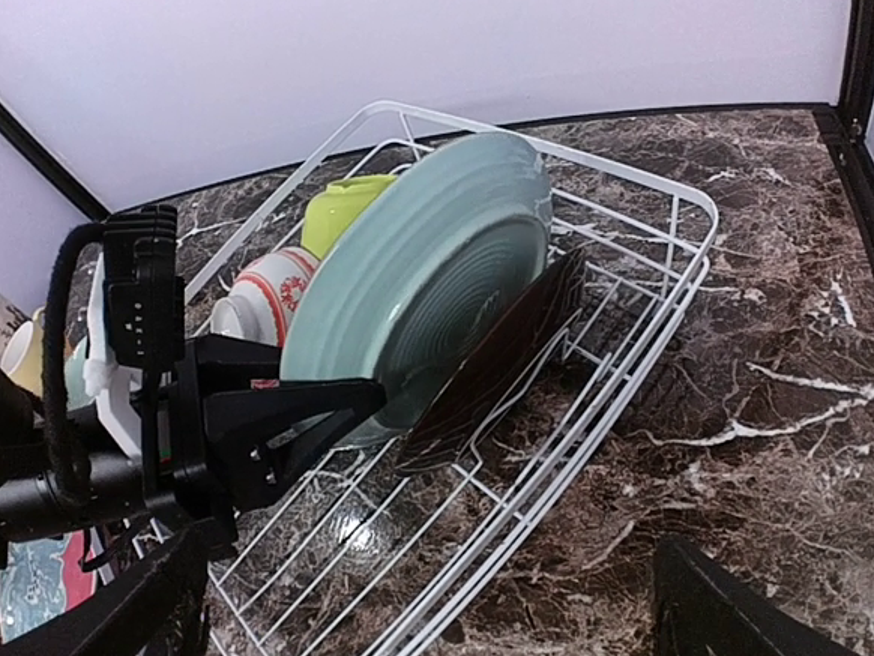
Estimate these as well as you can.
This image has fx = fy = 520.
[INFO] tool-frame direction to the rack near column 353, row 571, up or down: Down
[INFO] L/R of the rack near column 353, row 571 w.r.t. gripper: Left
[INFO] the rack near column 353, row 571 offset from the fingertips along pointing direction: 151 millimetres
